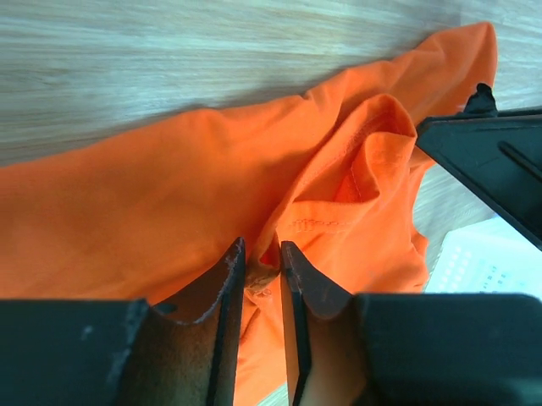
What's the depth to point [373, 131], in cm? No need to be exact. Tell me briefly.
From the lens, point [373, 131] is about 18 centimeters away.
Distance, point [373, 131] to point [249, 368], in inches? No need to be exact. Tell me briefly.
Point [249, 368] lies at a distance from point [373, 131] of about 6 inches.
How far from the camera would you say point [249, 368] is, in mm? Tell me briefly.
The distance from the camera to point [249, 368] is 203 millimeters.
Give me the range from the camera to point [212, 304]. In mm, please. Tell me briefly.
The camera is separated from point [212, 304] by 77 millimeters.
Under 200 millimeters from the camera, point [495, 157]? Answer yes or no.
Yes
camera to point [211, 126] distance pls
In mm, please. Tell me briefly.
The range from the camera to point [211, 126] is 128 millimeters.
